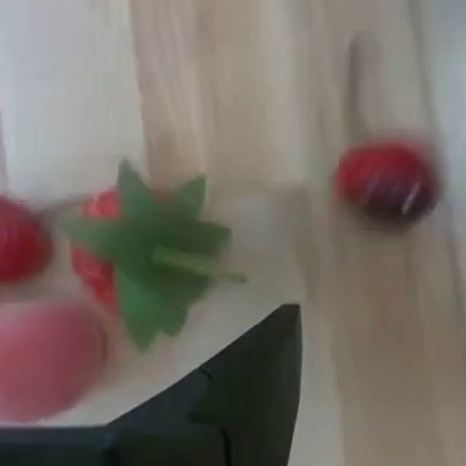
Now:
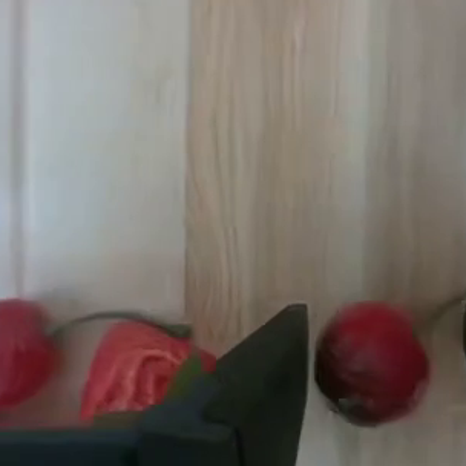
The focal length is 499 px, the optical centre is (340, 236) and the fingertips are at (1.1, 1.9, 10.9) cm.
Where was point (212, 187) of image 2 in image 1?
[160, 75]
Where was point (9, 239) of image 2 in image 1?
out of view
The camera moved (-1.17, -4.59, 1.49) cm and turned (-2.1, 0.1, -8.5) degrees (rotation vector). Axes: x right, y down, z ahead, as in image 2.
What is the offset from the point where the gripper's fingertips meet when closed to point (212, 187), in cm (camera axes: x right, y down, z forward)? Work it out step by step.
Match in image 1: (160, 75)
Lens distortion: small
Without the rotation = (160, 75) rotated by (2.1, -0.1, 8.5) degrees = (184, 29)
Disparity in y = 29 − 187 = -158 px
Pixels from centre = 29 − 236 = -207 px
Depth = (focal length × move down − pixels from centre × move ahead) / disparity = (499 × (-4.59) − (-207) × 1.49) / (-158) = (-2290.41 − (-308.43)) / (-158) = -1981.98 / (-158) = 12.5 cm
Right of the camera = (x − centre x) × depth / focal length = (212 − 340) × 12.5 / 499 = -3.2 cm
Down from the camera = (y − centre y) × depth / focal length = (187 − 236) × 12.5 / 499 = -1.2 cm
Offset = (right, down, depth) − fingertips = (-3.2, -1.2, 12.5) − (1.1, 1.9, 10.9) = (-4.3, -3.1, 1.6) cm
Is that point where the fingertips would close? no
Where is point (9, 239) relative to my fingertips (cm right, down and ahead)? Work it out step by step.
Match in image 1: out of view, so can't triangulate
Estimated depth ≈ 12.7 cm
Right of the camera = (x − centre x) × depth / focal length = (9 − 340) × 12.7 / 499 = -8.4 cm
Down from the camera = (y − centre y) × depth / focal length = (239 − 236) × 12.7 / 499 = 0.1 cm
Offset = (right, down, depth) − fingertips = (-8.4, 0.1, 12.7) − (1.1, 1.9, 10.9) = (-9.5, -1.8, 1.8) cm
Is that point where the fingertips would close? no
